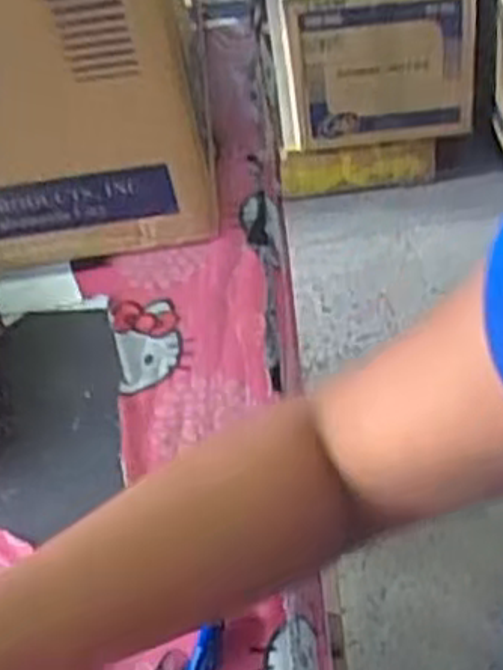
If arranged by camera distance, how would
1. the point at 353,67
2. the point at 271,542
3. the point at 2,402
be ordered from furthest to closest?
the point at 353,67 → the point at 2,402 → the point at 271,542

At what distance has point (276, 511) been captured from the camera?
390 millimetres

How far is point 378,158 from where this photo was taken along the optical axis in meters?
1.957

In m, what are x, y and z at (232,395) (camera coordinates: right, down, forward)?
(-0.010, 0.034, 0.547)

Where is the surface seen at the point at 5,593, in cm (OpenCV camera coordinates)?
(-8.3, 8.8, 33.4)

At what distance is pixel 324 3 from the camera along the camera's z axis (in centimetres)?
175.8

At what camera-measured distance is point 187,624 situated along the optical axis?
0.383m

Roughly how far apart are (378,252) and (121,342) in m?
1.333

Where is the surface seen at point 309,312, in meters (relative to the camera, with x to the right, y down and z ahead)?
(0.108, -0.038, 1.815)

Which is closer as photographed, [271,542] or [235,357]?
[271,542]

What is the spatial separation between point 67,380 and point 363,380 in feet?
0.800

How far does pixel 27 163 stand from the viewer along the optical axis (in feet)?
2.013

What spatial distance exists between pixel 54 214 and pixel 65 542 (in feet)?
1.033

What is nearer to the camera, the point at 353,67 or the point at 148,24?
the point at 148,24

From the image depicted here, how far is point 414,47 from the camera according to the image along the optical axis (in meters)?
1.753

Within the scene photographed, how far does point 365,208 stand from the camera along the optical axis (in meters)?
2.003

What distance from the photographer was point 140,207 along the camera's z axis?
24.66 inches

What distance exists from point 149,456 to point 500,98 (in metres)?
1.449

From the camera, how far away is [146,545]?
1.195 feet

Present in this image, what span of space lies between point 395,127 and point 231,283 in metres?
1.360

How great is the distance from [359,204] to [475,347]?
5.643 ft

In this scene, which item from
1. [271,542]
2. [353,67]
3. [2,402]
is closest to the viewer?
[271,542]
